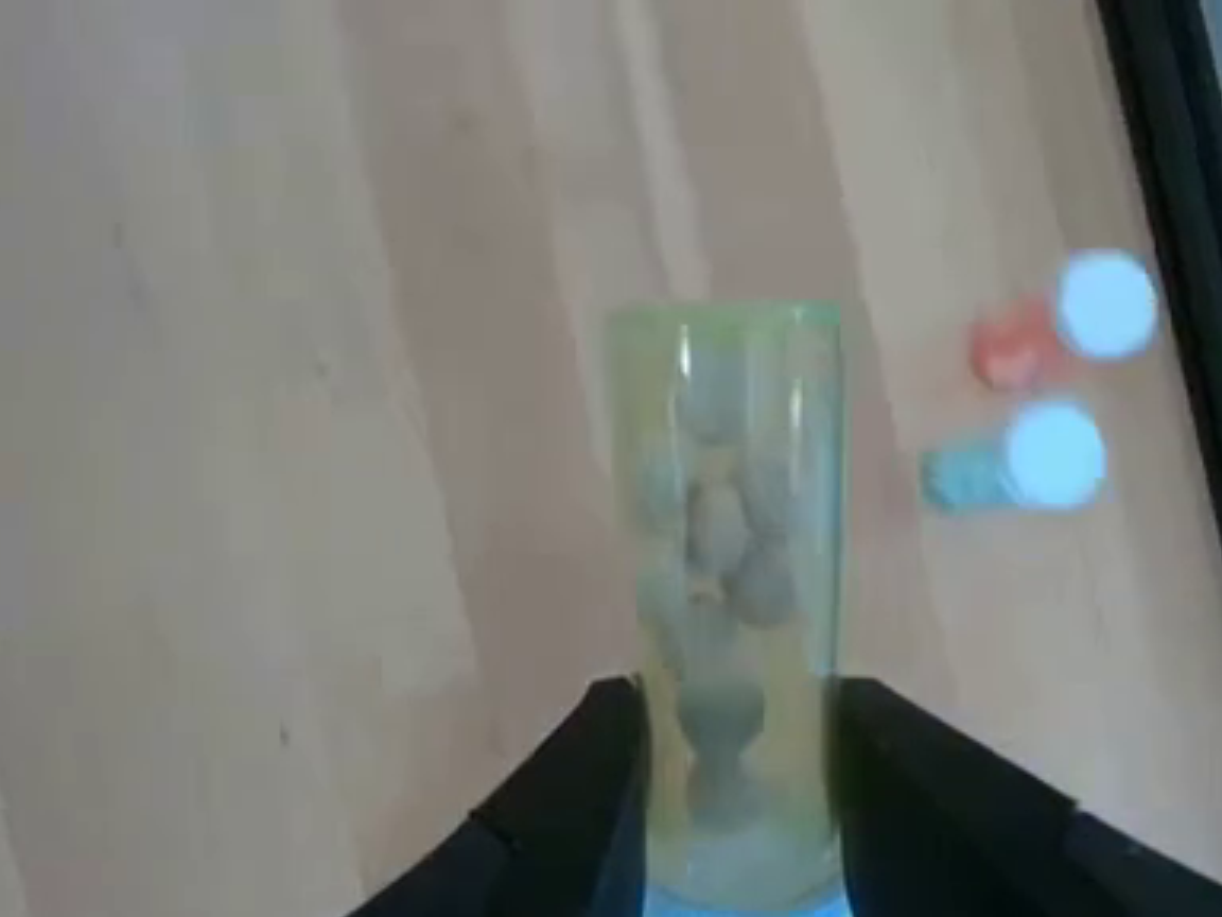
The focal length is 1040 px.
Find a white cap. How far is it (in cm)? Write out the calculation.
Position in the image: (1105, 300)
Edge pixels: (1105, 249), (1105, 358)
Size in the image = 358 - 249 = 109 px
Physical size ≈ 2.8 cm
Depth = focal length × physical size / size in the image = 1040 × 2.8 / 109 = 26.7 cm
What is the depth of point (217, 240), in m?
0.295
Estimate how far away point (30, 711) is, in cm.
27.2
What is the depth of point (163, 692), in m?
0.277
